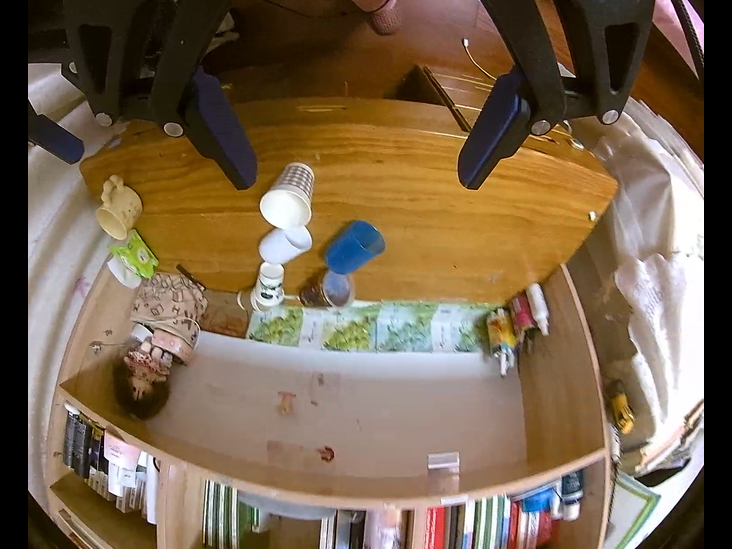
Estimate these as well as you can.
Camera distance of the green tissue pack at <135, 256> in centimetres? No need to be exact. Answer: 50 centimetres
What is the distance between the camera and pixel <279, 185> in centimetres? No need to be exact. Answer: 34 centimetres
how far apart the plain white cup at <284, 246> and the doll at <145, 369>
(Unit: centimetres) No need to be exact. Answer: 54 centimetres
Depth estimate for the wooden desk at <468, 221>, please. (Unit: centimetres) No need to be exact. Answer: 47 centimetres
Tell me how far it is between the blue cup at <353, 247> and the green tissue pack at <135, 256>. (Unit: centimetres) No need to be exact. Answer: 55 centimetres
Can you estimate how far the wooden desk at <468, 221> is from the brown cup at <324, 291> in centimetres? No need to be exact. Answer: 31 centimetres
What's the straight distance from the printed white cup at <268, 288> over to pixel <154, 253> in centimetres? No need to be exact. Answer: 37 centimetres
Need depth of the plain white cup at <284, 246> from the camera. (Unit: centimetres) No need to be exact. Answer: 46 centimetres
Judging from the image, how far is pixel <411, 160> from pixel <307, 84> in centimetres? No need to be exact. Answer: 79 centimetres
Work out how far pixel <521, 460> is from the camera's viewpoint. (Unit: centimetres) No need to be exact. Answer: 53 centimetres
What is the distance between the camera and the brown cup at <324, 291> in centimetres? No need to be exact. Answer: 55 centimetres
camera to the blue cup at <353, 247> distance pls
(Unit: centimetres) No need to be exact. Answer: 46 centimetres
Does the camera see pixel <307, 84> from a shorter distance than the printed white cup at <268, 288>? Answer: no
